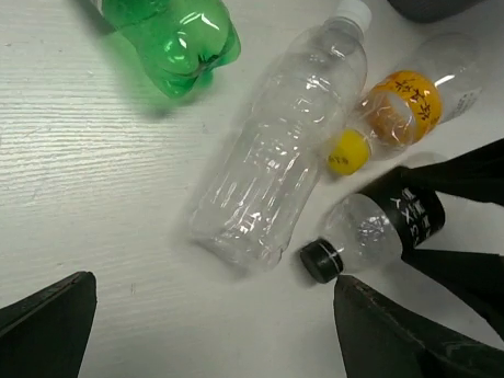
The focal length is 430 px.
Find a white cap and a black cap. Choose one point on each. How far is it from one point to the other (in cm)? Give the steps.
White cap: pixel (350, 8), depth: about 30.9 cm
Black cap: pixel (320, 258), depth: about 32.0 cm
Offset in the image plane: about 18.3 cm
Depth offset = 32.0 - 30.9 = 1.1 cm
Straight-line distance = sqrt(offset in the image plane^2 + depth offset^2) = sqrt(18.3^2 + 1.1^2) = 18.3 cm
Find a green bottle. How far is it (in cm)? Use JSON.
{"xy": [176, 24], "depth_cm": 24.2}
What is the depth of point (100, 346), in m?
0.28
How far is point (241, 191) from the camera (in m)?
0.28
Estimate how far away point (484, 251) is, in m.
0.42
